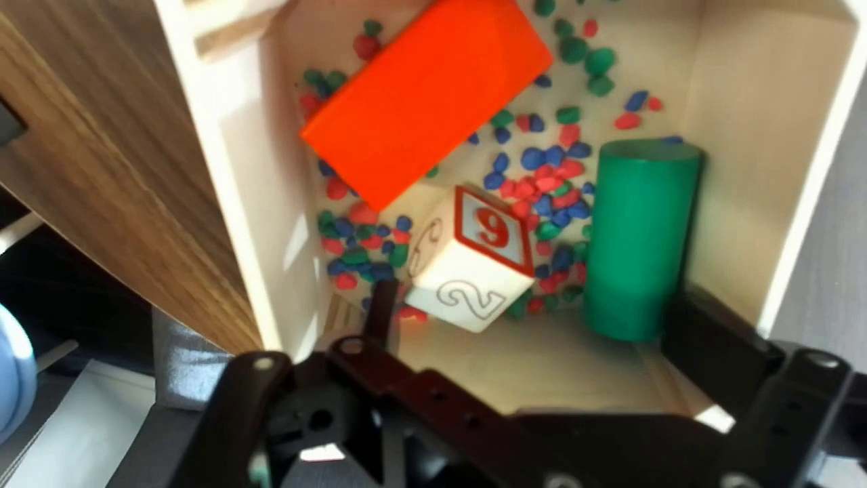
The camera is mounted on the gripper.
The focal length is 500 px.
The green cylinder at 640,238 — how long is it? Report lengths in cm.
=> I'd put the green cylinder at 640,238 at 6.6 cm.
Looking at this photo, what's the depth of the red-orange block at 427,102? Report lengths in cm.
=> About 13.7 cm.
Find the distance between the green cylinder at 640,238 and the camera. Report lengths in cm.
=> I'd say 15.3 cm.
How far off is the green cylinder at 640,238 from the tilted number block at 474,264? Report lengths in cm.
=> It comes to 5.2 cm.
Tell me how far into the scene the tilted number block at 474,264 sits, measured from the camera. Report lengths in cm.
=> About 15.0 cm.
